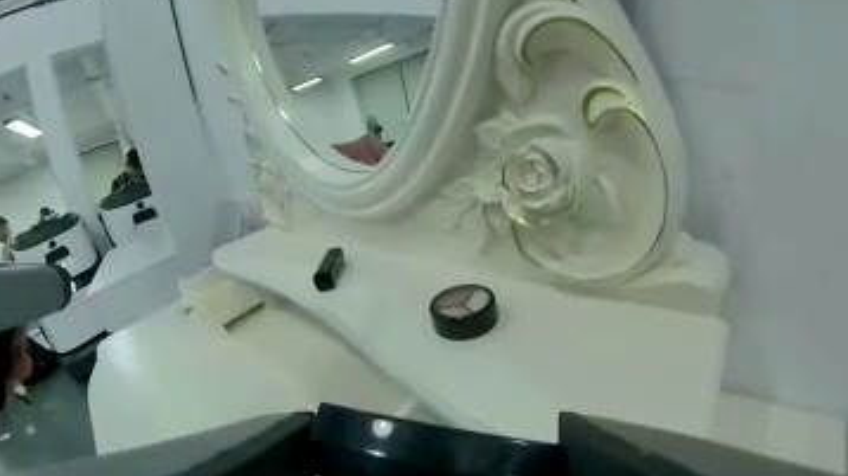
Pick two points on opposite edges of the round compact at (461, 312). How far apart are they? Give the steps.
Real span ≈ 4.7 cm
Opposite edges: (429, 312), (496, 312)
Span in the image = 496 - 429 = 67 px
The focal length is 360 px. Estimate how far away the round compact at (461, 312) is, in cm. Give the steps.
Distance = focal length * real span / span in the image = 360 * 4.7 / 67 = 25.3 cm
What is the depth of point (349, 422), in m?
0.081
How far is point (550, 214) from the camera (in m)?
0.235
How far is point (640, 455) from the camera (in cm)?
5.5
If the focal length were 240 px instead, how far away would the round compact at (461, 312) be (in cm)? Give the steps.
Distance = focal length * real span / span in the image = 240 * 4.7 / 67 = 16.8 cm
